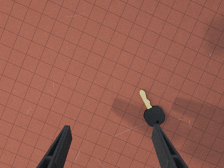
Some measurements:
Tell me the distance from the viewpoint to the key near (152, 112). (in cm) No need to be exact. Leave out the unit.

17

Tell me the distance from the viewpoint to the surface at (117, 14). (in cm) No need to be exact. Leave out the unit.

16

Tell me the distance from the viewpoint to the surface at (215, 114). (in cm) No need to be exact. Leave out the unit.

17

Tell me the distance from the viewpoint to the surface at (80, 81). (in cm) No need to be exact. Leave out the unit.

17

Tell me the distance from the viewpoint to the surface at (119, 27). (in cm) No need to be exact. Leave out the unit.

17

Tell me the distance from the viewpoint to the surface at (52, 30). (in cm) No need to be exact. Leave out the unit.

16

